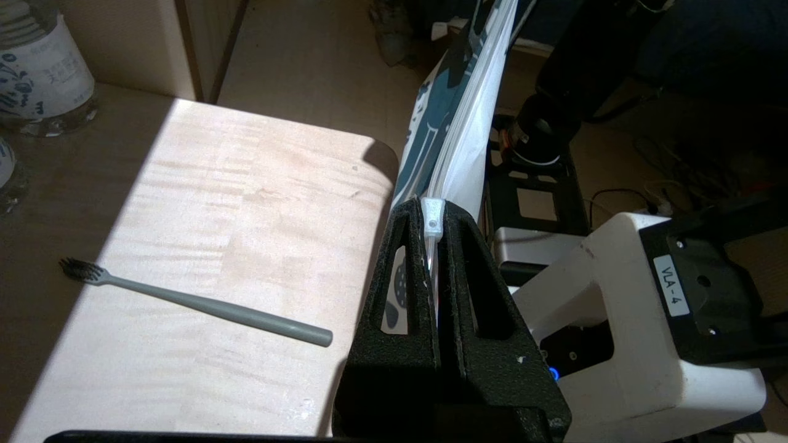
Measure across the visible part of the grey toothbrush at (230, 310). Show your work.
Real span ≈ 18.0 cm
Endpoints: (59, 265), (332, 338)
Span in the image = √((332 − 59)² + (338 − 265)²) = 283 px
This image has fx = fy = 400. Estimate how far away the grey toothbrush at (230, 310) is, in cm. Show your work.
Depth = focal length × real span ÷ span in the image = 400 × 18.0 ÷ 283 = 25.4 cm
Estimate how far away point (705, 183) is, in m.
1.675
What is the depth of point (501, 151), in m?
0.625
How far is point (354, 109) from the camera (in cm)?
145.2
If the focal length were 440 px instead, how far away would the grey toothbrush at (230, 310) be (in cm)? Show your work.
Depth = focal length × real span ÷ span in the image = 440 × 18.0 ÷ 283 = 28.0 cm
